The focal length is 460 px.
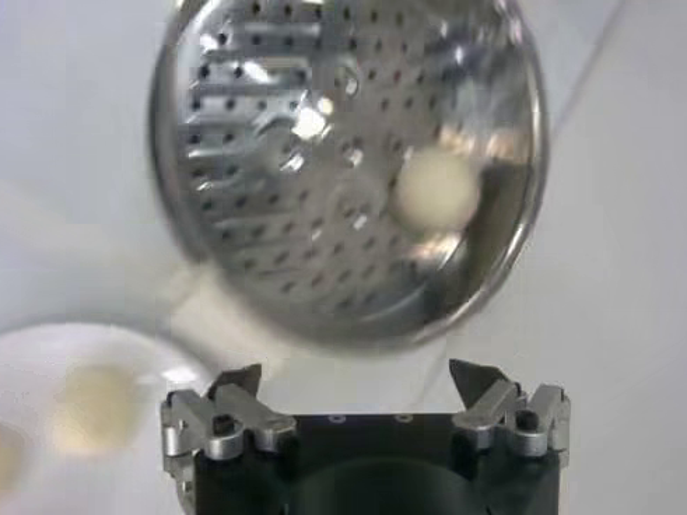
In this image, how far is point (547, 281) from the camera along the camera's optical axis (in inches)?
26.94

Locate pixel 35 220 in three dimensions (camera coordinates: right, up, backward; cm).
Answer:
(-27.8, 3.3, -40.9)

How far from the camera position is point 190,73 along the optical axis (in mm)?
316

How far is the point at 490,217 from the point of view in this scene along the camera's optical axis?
0.383m

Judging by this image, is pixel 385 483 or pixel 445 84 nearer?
pixel 385 483

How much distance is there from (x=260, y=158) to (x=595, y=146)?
572 millimetres

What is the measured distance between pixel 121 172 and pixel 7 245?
0.116 meters

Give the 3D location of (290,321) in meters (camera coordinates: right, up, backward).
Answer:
(-0.035, -0.042, -0.304)

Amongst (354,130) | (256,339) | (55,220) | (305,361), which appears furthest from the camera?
(305,361)

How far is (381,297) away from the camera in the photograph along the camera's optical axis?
0.396 metres

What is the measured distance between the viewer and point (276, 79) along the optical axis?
345mm

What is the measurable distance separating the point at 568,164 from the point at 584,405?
0.384 m

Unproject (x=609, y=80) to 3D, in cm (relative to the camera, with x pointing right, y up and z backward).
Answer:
(39.6, 26.3, -69.0)

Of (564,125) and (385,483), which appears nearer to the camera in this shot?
(385,483)

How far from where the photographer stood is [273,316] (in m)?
0.301

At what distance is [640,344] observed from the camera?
78.7cm

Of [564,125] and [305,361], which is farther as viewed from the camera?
[564,125]

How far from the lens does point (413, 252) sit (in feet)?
1.315

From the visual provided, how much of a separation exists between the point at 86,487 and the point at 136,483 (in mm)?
46

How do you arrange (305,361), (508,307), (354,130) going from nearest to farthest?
(354,130) → (305,361) → (508,307)

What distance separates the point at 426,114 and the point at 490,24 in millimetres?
82

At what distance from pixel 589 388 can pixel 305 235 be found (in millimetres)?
615

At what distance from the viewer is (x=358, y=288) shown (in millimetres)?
389
